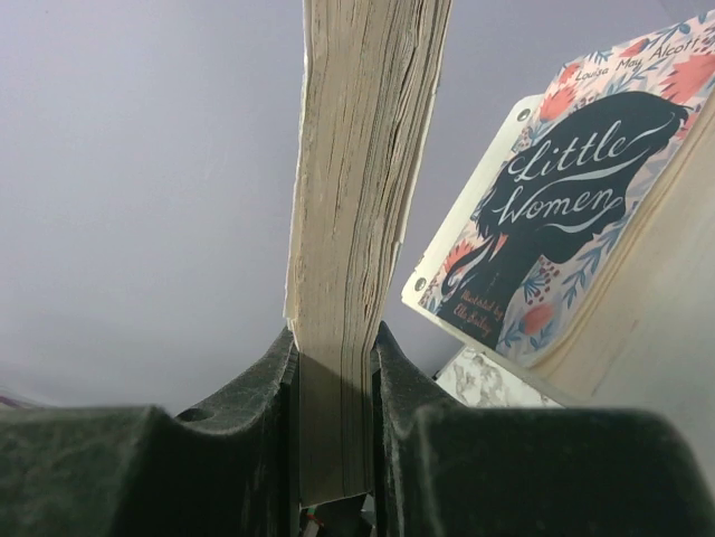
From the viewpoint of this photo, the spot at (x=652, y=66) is 225 millimeters away.
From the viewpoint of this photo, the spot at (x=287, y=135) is 592 millimeters away.
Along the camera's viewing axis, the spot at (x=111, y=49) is 512 millimeters out.
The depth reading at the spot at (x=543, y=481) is 30 millimeters.
